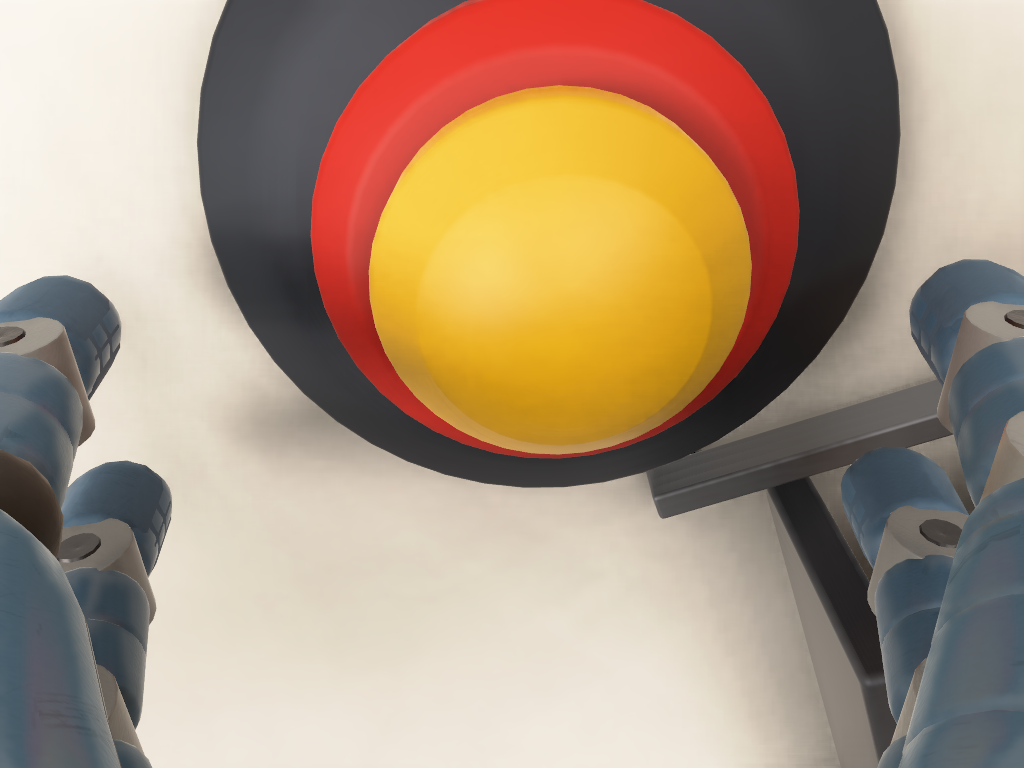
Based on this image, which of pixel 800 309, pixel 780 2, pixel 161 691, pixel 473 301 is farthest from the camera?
pixel 161 691

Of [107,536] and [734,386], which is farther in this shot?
[734,386]

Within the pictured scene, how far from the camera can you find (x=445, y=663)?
211 mm

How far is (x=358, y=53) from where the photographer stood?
115mm

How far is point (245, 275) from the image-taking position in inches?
5.42

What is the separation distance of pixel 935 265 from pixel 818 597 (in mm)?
71

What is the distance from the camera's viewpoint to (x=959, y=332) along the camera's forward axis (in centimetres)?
10.6

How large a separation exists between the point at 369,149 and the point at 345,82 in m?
0.022

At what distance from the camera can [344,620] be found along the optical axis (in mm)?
203

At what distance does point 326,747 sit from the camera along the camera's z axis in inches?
9.04

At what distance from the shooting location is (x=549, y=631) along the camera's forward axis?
20.5cm

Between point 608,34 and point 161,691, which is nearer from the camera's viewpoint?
point 608,34

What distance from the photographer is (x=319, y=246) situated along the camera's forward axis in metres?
0.112

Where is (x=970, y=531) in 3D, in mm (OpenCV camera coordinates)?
(44, 14, 72)

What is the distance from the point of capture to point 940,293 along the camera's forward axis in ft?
0.386

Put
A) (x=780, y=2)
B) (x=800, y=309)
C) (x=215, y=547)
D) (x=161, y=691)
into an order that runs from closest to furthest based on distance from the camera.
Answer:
(x=780, y=2) < (x=800, y=309) < (x=215, y=547) < (x=161, y=691)

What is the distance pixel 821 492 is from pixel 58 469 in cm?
15.9

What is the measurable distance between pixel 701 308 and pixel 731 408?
6.2 centimetres

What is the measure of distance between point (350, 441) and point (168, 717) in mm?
117

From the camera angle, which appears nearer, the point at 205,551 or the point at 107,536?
the point at 107,536

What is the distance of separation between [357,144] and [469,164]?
2.2cm

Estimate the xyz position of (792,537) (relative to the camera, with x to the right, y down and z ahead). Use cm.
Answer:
(5.9, 3.2, 15.9)

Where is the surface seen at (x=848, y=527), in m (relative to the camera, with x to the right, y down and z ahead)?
(0.083, 0.036, 0.187)
